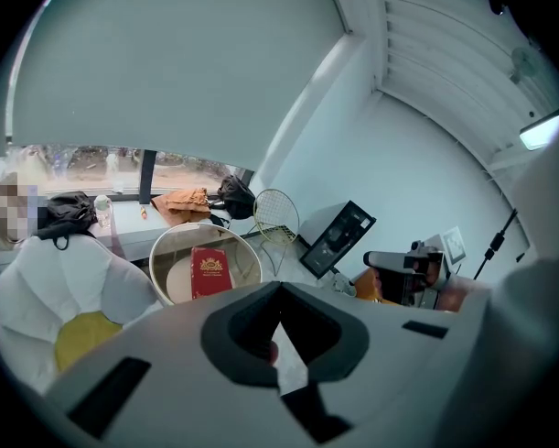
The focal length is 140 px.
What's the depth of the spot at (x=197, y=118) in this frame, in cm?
About 63.0 centimetres.
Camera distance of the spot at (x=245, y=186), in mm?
About 1276 millimetres.
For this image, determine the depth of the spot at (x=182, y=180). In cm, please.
About 101.7 centimetres.
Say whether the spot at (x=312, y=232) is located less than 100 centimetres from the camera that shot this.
Nope.
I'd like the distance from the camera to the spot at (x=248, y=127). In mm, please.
About 922 millimetres.
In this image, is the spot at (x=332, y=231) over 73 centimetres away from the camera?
Yep.
